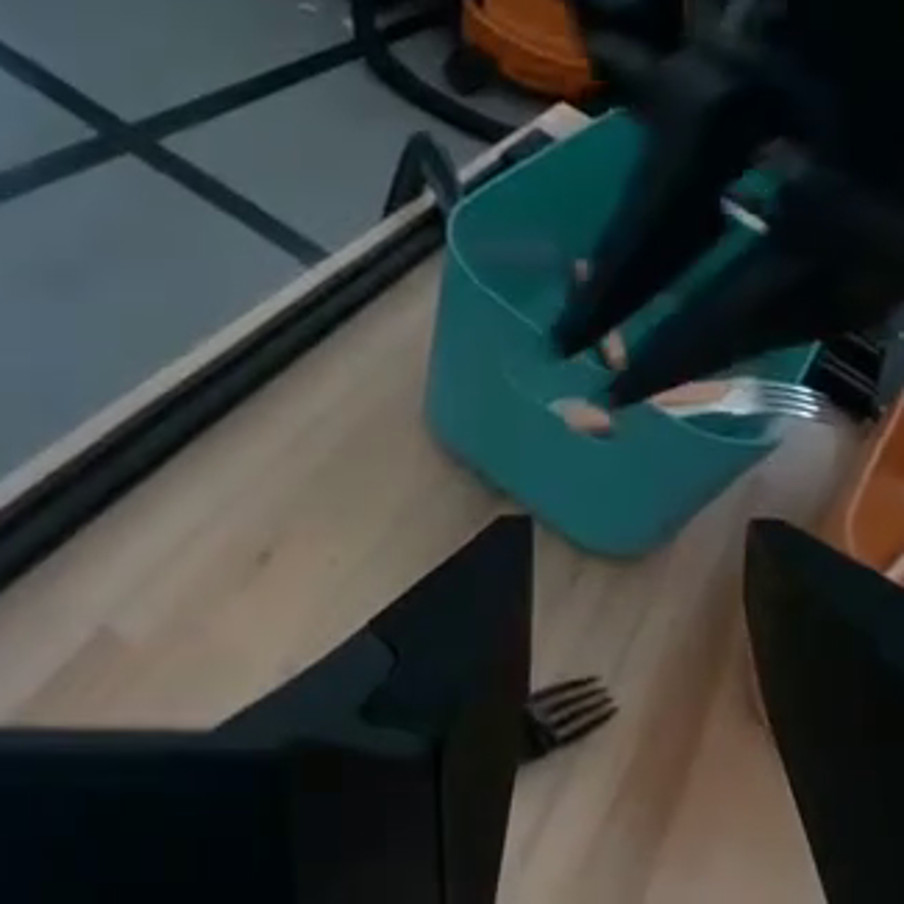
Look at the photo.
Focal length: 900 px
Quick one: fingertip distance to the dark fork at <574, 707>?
Estimated at 0.306 metres.
